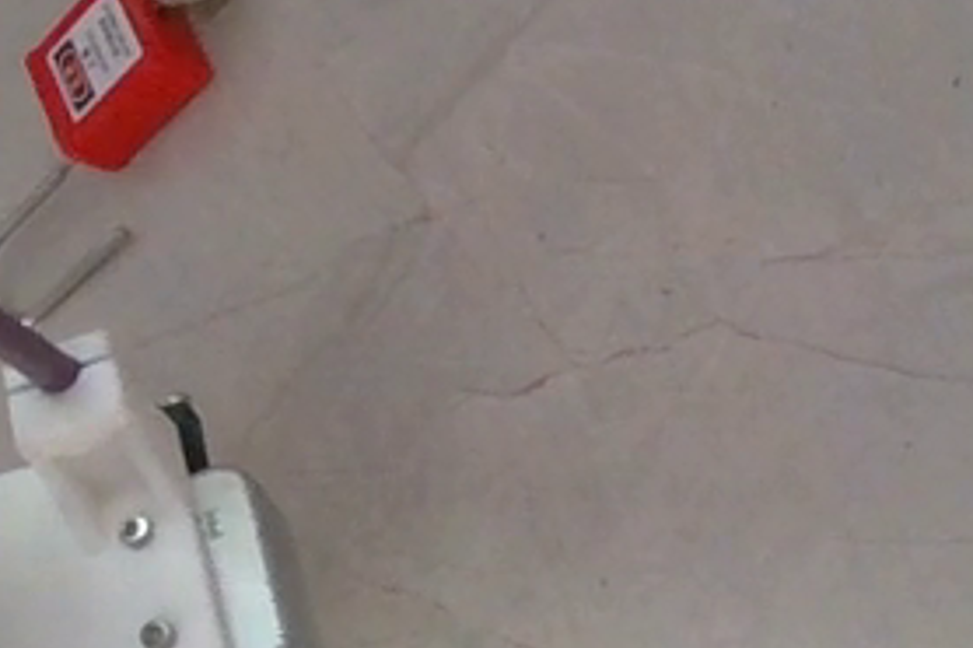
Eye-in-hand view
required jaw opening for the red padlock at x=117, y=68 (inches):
2
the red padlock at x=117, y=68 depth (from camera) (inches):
15
